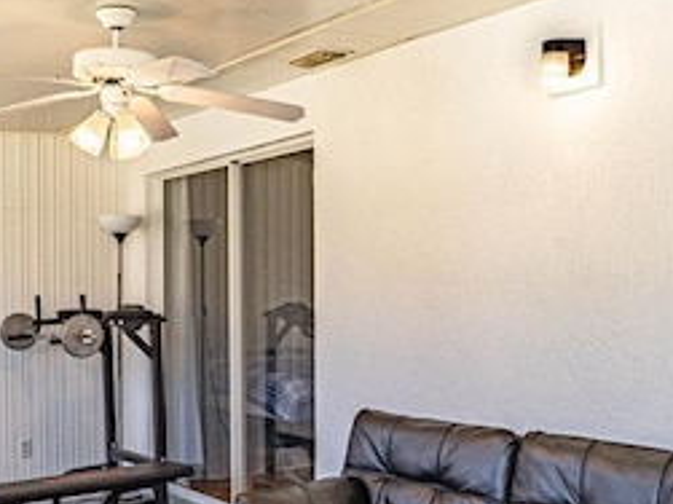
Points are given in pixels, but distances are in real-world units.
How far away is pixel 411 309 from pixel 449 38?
1.17 m

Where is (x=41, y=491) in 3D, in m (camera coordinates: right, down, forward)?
(-1.42, 1.16, 4.62)

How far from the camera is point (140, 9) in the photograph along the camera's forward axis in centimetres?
371

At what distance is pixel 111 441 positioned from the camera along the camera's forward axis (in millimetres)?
5995

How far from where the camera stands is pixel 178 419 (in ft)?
21.1

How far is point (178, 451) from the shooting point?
6.42 m

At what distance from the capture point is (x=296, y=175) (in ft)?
17.2

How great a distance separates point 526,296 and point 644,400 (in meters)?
0.64

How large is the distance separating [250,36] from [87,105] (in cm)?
167

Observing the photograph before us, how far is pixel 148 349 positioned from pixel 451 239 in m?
2.72

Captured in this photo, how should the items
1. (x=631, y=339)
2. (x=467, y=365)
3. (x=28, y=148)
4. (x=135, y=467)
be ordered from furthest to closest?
(x=28, y=148), (x=135, y=467), (x=467, y=365), (x=631, y=339)

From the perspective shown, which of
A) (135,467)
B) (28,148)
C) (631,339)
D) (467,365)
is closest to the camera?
(631,339)

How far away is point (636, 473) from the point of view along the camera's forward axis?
3.02 meters

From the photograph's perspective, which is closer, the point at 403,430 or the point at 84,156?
the point at 403,430

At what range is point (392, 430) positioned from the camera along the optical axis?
3.90 m

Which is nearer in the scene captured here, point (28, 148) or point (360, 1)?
point (360, 1)

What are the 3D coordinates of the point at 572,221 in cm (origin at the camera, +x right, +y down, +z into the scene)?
(87, -11, 354)

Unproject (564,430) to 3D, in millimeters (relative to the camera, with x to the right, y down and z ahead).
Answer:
(849, 666, 3551)

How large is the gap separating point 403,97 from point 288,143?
994 millimetres

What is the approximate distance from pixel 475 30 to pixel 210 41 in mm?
1143

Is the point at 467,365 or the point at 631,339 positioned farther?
the point at 467,365

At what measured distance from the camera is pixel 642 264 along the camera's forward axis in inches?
130

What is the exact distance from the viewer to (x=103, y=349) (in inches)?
248
